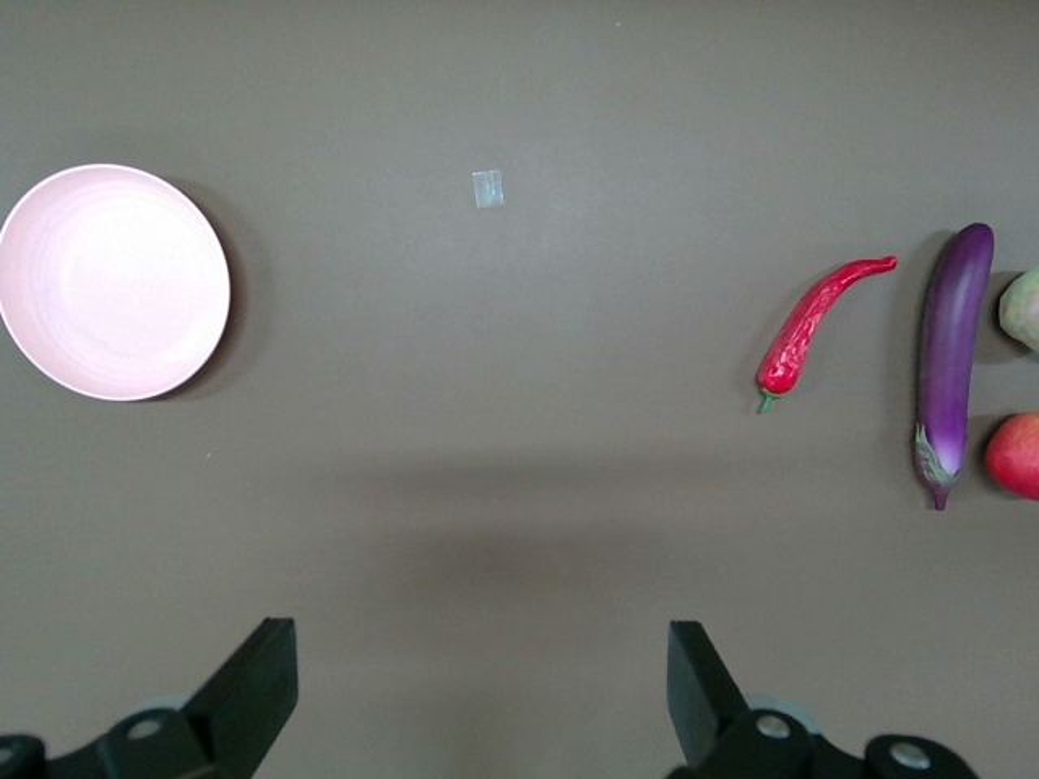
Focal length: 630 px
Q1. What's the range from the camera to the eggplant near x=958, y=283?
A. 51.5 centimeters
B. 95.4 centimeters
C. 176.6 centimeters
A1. A.

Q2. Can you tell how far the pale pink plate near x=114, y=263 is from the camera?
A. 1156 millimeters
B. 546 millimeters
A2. B.

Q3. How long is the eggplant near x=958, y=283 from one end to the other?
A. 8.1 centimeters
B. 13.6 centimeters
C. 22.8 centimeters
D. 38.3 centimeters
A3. C.

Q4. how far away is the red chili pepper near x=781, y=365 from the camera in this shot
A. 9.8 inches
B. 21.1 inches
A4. B.

